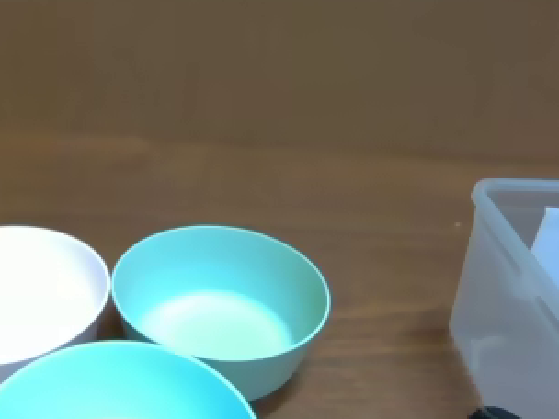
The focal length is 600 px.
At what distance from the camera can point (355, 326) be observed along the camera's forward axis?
390 millimetres

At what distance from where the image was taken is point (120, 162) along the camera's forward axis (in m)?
0.55

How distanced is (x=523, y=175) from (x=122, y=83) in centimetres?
40.5

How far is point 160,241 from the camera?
36.1 cm

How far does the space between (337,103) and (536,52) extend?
18.6cm

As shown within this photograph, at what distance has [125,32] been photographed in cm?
55.5

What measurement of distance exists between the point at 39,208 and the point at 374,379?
28.8 cm

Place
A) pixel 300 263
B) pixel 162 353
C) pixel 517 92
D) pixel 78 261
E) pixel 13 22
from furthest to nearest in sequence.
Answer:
1. pixel 517 92
2. pixel 13 22
3. pixel 300 263
4. pixel 78 261
5. pixel 162 353

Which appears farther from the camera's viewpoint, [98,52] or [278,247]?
[98,52]

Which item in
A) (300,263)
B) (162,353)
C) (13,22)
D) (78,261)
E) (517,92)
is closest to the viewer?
(162,353)

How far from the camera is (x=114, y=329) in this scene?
0.33 meters

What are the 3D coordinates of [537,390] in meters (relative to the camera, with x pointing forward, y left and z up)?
(0.300, -0.118, -0.085)

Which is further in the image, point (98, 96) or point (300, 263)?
point (98, 96)

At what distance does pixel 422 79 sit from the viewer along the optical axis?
609mm

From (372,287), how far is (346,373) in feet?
0.30

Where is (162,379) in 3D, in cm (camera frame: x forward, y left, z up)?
(27.7, 5.6, -8.1)

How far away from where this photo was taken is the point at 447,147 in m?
0.65

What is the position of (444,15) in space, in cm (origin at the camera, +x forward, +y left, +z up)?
(57.9, -14.6, 17.7)

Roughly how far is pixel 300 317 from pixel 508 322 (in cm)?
10.9

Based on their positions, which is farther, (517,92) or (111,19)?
(517,92)

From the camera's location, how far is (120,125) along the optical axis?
60.2 cm

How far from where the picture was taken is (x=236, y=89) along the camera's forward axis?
59.4 cm

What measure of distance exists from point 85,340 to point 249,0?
37.6 cm
